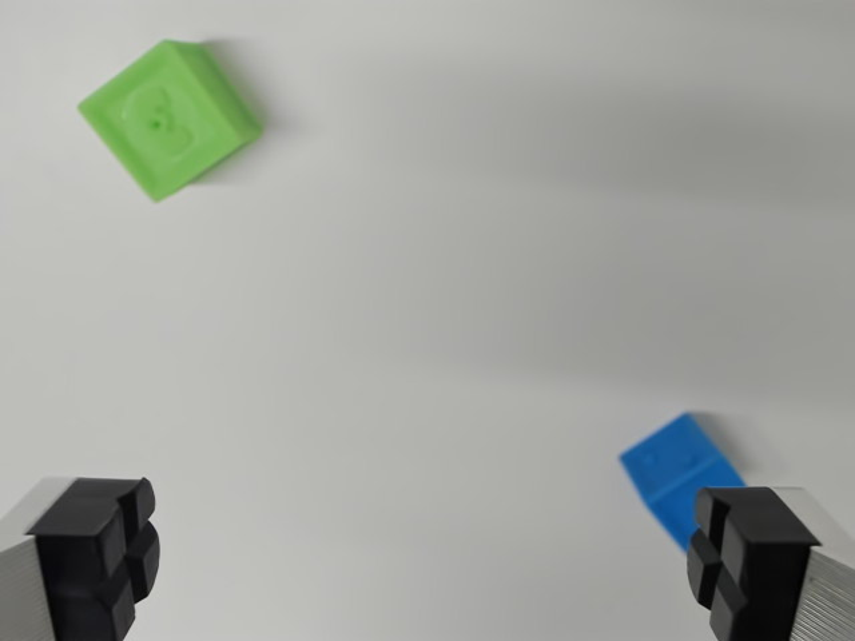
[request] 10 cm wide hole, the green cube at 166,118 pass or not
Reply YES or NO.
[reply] YES
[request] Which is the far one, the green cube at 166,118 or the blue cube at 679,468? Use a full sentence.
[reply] Of the pair the green cube at 166,118 and the blue cube at 679,468, the one farther out is the blue cube.
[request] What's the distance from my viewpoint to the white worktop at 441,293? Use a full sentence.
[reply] The white worktop at 441,293 has a depth from the camera of 40.4 cm.
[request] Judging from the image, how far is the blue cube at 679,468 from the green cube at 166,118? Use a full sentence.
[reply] The direct distance between the blue cube at 679,468 and the green cube at 166,118 works out to 33.6 cm.
